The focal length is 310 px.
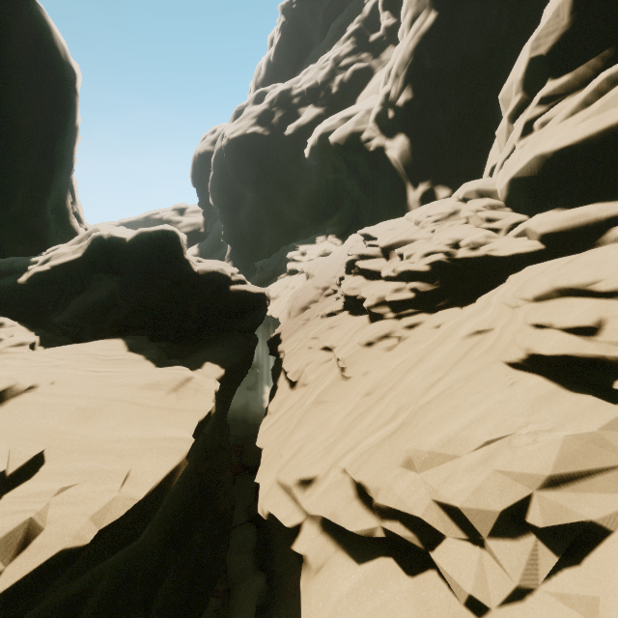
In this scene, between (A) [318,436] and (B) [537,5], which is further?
(B) [537,5]

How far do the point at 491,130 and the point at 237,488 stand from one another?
3158 cm

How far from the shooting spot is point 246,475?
2078cm

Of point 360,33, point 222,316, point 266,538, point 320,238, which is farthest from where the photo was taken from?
point 360,33

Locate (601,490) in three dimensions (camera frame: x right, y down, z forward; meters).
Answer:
(3.86, 2.39, 4.09)

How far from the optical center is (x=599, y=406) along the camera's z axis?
5.02m

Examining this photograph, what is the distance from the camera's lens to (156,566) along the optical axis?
809 centimetres

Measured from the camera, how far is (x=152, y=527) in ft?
26.2

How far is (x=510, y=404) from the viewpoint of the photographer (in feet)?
18.0

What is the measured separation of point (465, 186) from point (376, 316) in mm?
6968

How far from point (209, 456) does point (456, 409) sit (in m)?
8.05

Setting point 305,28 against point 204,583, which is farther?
point 305,28

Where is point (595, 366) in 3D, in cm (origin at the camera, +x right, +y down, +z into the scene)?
(509, 102, 549)

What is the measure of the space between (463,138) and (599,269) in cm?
2387

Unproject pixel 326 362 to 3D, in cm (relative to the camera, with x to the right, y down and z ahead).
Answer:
(65, 196, 1131)

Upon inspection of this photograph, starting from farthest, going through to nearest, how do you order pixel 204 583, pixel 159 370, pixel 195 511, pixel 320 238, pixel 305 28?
pixel 305 28 → pixel 320 238 → pixel 204 583 → pixel 195 511 → pixel 159 370

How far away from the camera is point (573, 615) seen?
11.0ft

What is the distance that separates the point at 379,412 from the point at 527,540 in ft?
11.9

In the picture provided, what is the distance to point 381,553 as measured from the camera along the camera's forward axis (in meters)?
5.18

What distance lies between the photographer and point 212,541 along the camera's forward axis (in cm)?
1130

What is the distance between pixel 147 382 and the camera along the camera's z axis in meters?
8.28

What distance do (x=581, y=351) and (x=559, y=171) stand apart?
6153 millimetres

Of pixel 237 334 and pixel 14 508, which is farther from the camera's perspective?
pixel 237 334
